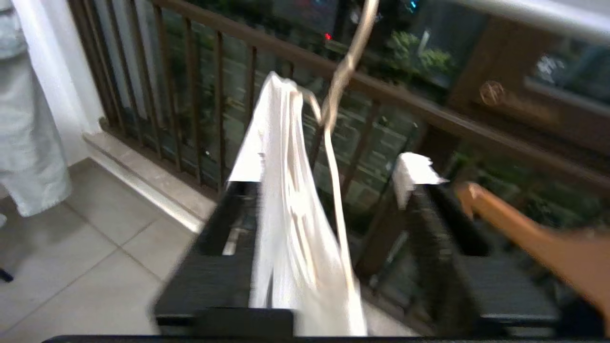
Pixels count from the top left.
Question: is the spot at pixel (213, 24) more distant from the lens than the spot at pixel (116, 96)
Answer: Nope

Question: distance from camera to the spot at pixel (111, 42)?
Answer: The depth is 53.4 inches.

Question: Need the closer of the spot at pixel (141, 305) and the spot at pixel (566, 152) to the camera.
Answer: The closer one is the spot at pixel (566, 152).

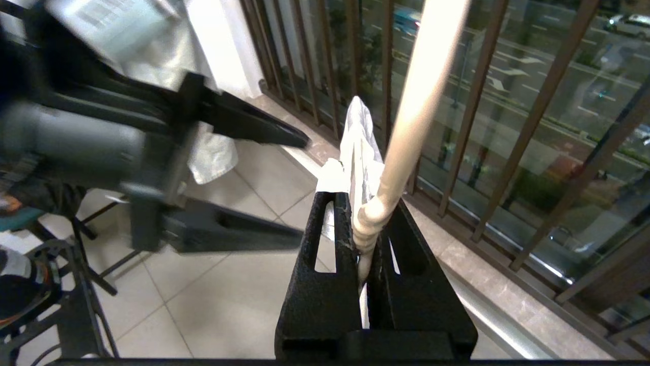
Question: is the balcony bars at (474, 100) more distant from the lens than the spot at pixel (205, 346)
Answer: Nope

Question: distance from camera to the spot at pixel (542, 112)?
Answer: The depth is 25.4 inches.

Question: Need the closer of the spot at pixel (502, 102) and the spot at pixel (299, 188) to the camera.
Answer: The closer one is the spot at pixel (502, 102).

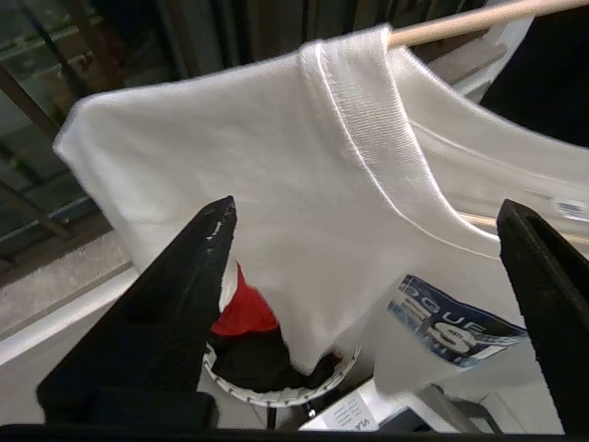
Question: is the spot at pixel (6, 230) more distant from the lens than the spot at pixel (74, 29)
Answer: Yep

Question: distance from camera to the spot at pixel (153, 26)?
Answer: The depth is 28.5 inches.

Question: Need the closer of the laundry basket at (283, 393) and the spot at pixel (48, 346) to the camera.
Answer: The closer one is the laundry basket at (283, 393).

